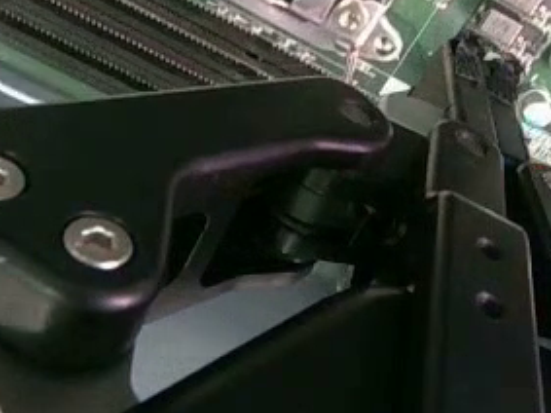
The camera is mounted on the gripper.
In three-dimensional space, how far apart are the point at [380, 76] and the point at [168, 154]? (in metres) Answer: 0.131 metres
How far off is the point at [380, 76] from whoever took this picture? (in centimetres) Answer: 21.2 centimetres
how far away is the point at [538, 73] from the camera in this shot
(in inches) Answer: 7.9 inches
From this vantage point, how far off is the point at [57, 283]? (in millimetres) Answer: 71 millimetres
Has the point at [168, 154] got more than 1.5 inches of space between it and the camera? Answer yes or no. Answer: yes
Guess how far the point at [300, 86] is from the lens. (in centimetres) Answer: 11.3 centimetres
